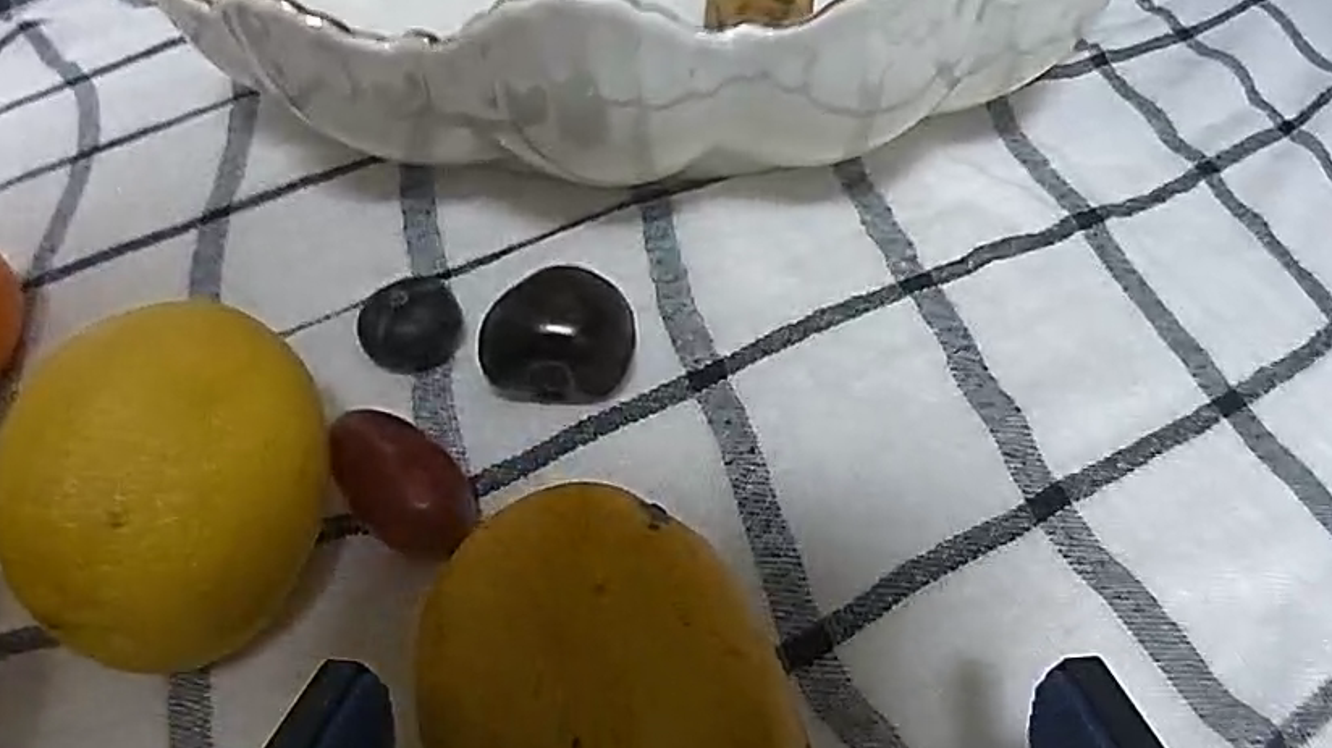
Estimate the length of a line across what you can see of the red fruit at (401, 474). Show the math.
Physical size ~ 2.0 cm
Opposite edges: (363, 532), (429, 434)
Apparent size = sqrt((429 - 363)**2 + (532 - 434)**2) = 118 px
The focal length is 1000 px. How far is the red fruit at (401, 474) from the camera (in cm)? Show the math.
Depth = focal length * physical size / apparent size = 1000 * 2.0 / 118 = 16.9 cm
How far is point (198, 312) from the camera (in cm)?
14.0
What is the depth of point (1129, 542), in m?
0.17
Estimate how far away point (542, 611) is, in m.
0.12
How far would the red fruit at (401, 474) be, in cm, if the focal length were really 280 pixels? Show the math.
Depth = focal length * physical size / apparent size = 280 * 2.0 / 118 = 4.7 cm
